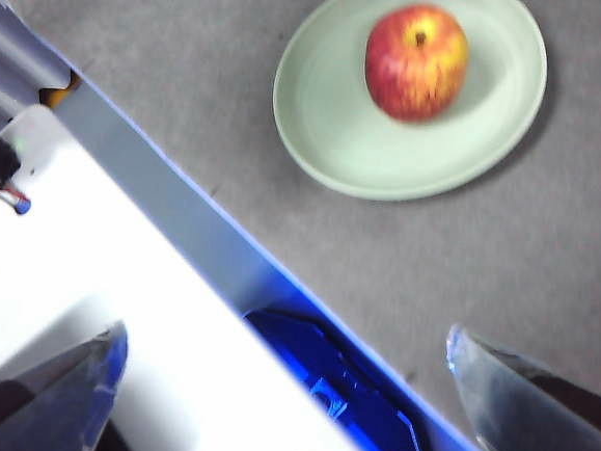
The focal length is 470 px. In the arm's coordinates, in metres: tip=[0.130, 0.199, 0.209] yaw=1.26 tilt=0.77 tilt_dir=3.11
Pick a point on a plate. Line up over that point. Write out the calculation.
Plate: at (346, 146)
Where the gripper would land: (400, 414)
Gap right in the image: about -0.004 m
Gap up in the image: about 0.187 m
Image right, in the arm's axes = (cos(yaw), sin(yaw)) = (cos(1.26), sin(1.26)) = (0.306, 0.952)
Image up, in the arm's axes = (-sin(yaw), cos(yaw)) = (-0.952, 0.306)
Move = gap right * image right + gap up * image up = -0.004 * (0.306, 0.952) + 0.187 * (-0.952, 0.306) = (-0.179, 0.053) m
Goal = tip + move = (0.130, 0.199) + (-0.179, 0.053) = (-0.049, 0.252) m
Length of the move = sqrt((-0.179)^2 + 0.053^2) = 0.187 m
Lined up before moving (within 0.02 m)? 0.187 >= 0.02, so no
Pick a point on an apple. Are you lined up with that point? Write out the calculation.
Apple: at (417, 61)
Where the gripper would land: (400, 414)
Gap right in the image: about 0.052 m
Gap up in the image: about 0.198 m
Image right, in the arm's axes = (cos(yaw), sin(yaw)) = (cos(1.26), sin(1.26)) = (0.306, 0.952)
Image up, in the arm's axes = (-sin(yaw), cos(yaw)) = (-0.952, 0.306)
Move = gap right * image right + gap up * image up = 0.052 * (0.306, 0.952) + 0.198 * (-0.952, 0.306) = (-0.173, 0.110) m
Goal = tip + move = (0.130, 0.199) + (-0.173, 0.110) = (-0.043, 0.309) m
Length of the move = sqrt((-0.173)^2 + 0.110^2) = 0.205 m
Lined up (within 0.02 m)? 0.205 >= 0.02, so no
